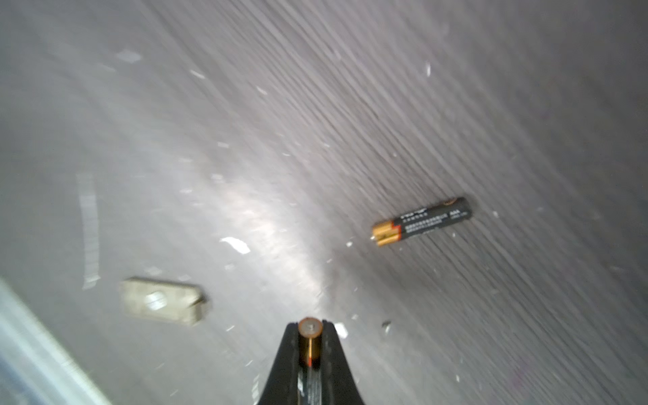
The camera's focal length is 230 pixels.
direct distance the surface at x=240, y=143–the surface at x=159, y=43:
6.5 cm
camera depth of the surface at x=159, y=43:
12.1 cm
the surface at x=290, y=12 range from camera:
10.6 cm
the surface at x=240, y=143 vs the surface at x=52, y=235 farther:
the surface at x=52, y=235
